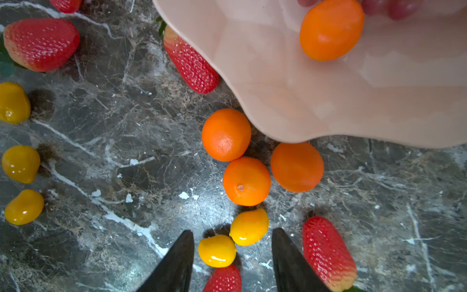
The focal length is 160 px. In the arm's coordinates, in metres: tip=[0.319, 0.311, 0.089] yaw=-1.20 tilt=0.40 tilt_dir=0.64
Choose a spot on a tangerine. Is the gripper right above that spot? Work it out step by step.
Tangerine: pixel (297, 164)
Going straight down, the gripper lands at: (238, 201)
Gap right in the picture ≈ 0.048 m
Gap up in the picture ≈ 0.033 m
Picture right, in the arm's axes = (cos(yaw), sin(yaw)) = (cos(-1.20), sin(-1.20)) = (0.362, -0.932)
Picture up, in the arm's axes = (-sin(yaw), cos(yaw)) = (0.932, 0.362)
Move = gap right * picture right + gap up * picture up = 0.048 * (0.362, -0.932) + 0.033 * (0.932, 0.362) = (0.048, -0.033) m
New position = tip + move = (0.319, 0.311) + (0.048, -0.033) = (0.367, 0.278) m
Distance to move = sqrt(0.048^2 + (-0.033)^2) = 0.058 m
Lined up (within 0.02 m)? 0.058 >= 0.02, so no
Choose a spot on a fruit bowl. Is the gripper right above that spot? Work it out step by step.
Fruit bowl: pixel (390, 92)
Going straight down, the gripper lands at: (238, 201)
Gap right in the picture ≈ 0.110 m
Gap up in the picture ≈ 0.084 m
Picture right, in the arm's axes = (cos(yaw), sin(yaw)) = (cos(-1.20), sin(-1.20)) = (0.362, -0.932)
Picture up, in the arm's axes = (-sin(yaw), cos(yaw)) = (0.932, 0.362)
Move = gap right * picture right + gap up * picture up = 0.110 * (0.362, -0.932) + 0.084 * (0.932, 0.362) = (0.118, -0.072) m
New position = tip + move = (0.319, 0.311) + (0.118, -0.072) = (0.437, 0.239) m
Distance to move = sqrt(0.118^2 + (-0.072)^2) = 0.138 m
Lined up (within 0.02 m)? 0.138 >= 0.02, so no
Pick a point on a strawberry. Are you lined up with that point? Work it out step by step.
Strawberry: pixel (41, 41)
Going straight down, the gripper lands at: (238, 201)
Gap right in the picture ≈ -0.175 m
Gap up in the picture ≈ 0.131 m
Picture right, in the arm's axes = (cos(yaw), sin(yaw)) = (cos(-1.20), sin(-1.20)) = (0.362, -0.932)
Picture up, in the arm's axes = (-sin(yaw), cos(yaw)) = (0.932, 0.362)
Move = gap right * picture right + gap up * picture up = -0.175 * (0.362, -0.932) + 0.131 * (0.932, 0.362) = (0.059, 0.211) m
New position = tip + move = (0.319, 0.311) + (0.059, 0.211) = (0.378, 0.522) m
Distance to move = sqrt(0.059^2 + 0.211^2) = 0.219 m
Lined up (within 0.02 m)? 0.219 >= 0.02, so no
